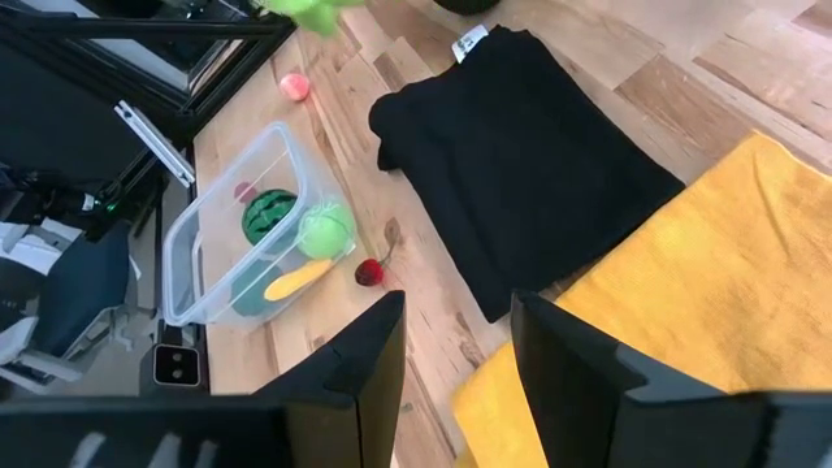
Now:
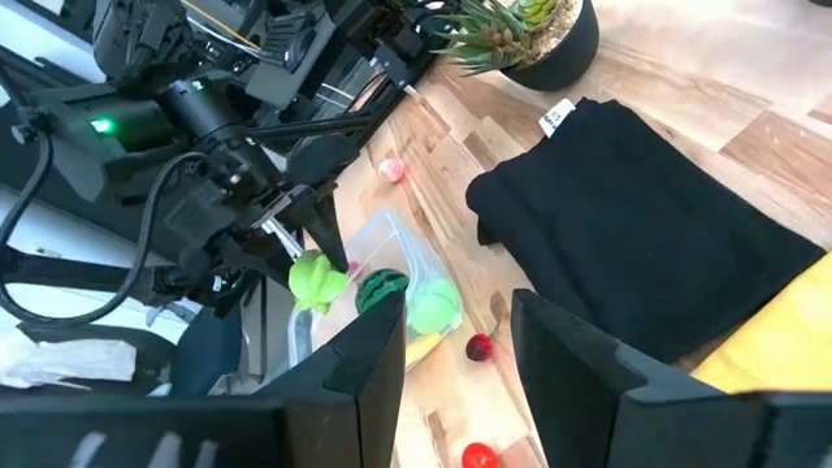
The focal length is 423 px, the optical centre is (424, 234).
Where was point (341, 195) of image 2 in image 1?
[239, 111]
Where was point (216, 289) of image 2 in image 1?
[86, 208]
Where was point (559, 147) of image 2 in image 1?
[467, 74]
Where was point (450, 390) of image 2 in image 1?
[337, 314]
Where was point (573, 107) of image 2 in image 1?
[486, 33]
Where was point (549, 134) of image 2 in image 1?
[459, 60]
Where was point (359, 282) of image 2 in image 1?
[247, 202]
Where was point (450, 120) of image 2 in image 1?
[362, 38]
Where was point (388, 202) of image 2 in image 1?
[288, 121]
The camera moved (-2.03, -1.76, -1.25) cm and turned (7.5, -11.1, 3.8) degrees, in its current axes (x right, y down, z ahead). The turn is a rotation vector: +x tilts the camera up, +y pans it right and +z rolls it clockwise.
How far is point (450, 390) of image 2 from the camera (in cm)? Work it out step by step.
Match in image 1: (337, 314)
Lens distortion: small
Without the rotation = (337, 314) rotated by (-7.5, 11.1, -3.8) degrees = (426, 374)
Disparity in x = 426 − 450 = -24 px
Pixels from centre = 426 − 424 = 2 px
Depth = (focal length × move right − pixels from centre × move ahead) / disparity = (423 × (-2.03) − 2 × (-1.25)) / (-24) = (-858.69 − (-2.5)) / (-24) = -856.19 / (-24) = 35.7 cm
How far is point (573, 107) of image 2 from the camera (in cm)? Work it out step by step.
Match in image 1: (486, 33)
Lens distortion: small
Without the rotation = (486, 33) rotated by (-7.5, 11.1, -3.8) degrees = (556, 84)
Disparity in y = 84 − 107 = -23 px
Pixels from centre = 84 − 234 = -150 px
Depth = (focal length × move down − pixels from centre × move ahead) / disparity = (423 × (-1.76) − (-150) × (-1.25)) / (-23) = (-744.48 − 187.5) / (-23) = -931.98 / (-23) = 40.5 cm
